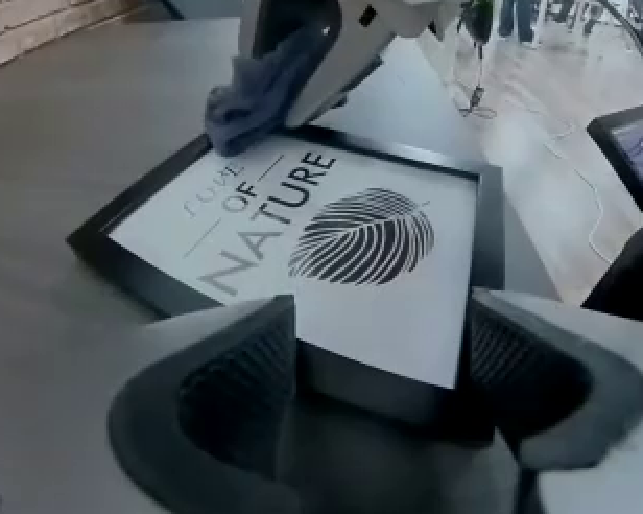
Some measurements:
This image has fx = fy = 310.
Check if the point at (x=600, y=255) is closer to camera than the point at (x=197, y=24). No.
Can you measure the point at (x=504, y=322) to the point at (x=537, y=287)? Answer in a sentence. Measured in 3D, the distance from the point at (x=504, y=322) to the point at (x=537, y=287) is 78 millimetres.
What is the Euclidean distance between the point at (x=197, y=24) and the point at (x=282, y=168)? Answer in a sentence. In the real scene, the point at (x=197, y=24) and the point at (x=282, y=168) are separated by 544 millimetres, point to point.
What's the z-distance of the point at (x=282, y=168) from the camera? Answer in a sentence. Looking through the camera, the point at (x=282, y=168) is about 193 millimetres away.
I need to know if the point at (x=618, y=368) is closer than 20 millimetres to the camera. No.
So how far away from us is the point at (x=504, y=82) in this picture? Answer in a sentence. Looking through the camera, the point at (x=504, y=82) is about 1997 millimetres away.
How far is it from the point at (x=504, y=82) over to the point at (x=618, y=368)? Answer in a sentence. The segment joining the point at (x=504, y=82) and the point at (x=618, y=368) has a length of 2784 millimetres.
